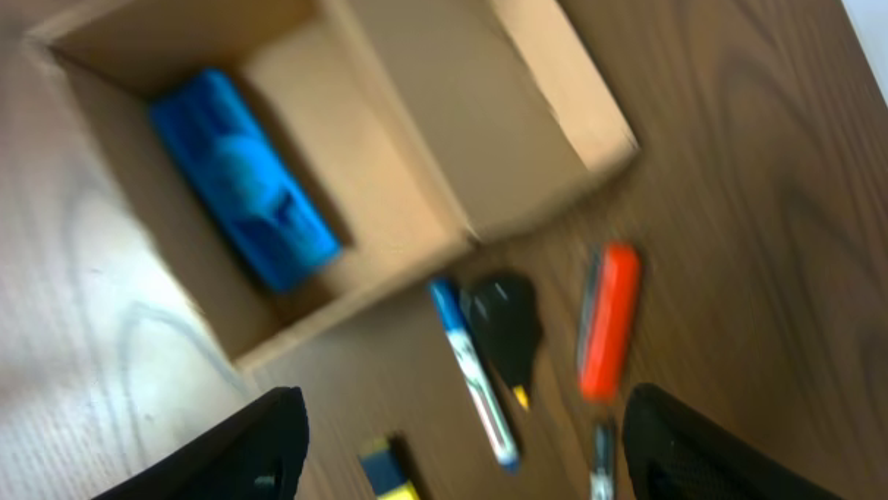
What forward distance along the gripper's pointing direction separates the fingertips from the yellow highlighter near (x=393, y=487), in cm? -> 15.0 cm
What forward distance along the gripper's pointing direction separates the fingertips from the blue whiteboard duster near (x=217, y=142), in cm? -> 23.1 cm
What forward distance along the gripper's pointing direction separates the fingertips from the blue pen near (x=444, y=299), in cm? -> 21.1 cm
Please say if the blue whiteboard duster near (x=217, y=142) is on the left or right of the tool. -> Left
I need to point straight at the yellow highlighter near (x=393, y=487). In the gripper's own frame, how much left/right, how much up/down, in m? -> Left 0.047 m / down 0.209 m
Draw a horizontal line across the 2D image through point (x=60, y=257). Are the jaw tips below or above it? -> Below
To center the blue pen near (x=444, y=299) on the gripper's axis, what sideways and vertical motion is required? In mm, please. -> Left 13 mm / down 99 mm
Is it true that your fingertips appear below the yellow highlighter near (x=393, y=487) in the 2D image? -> No
